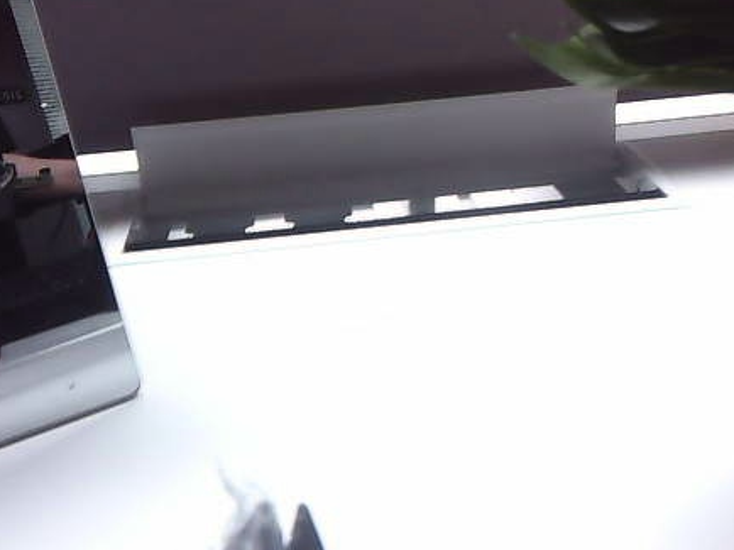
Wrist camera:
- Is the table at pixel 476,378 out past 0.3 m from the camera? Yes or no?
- yes
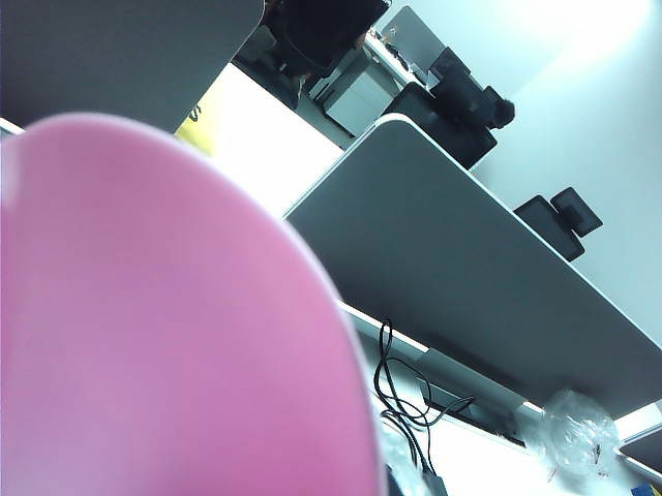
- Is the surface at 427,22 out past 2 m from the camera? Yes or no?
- yes
